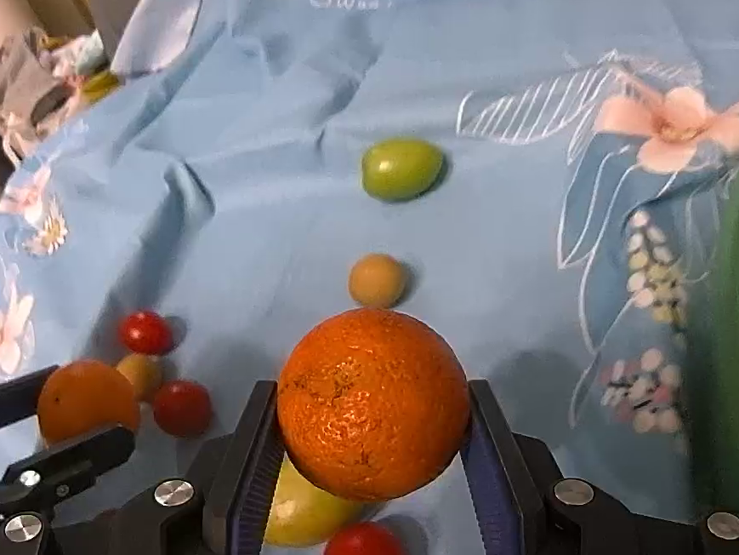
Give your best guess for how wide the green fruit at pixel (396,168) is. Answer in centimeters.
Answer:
It measures about 4.3 cm.
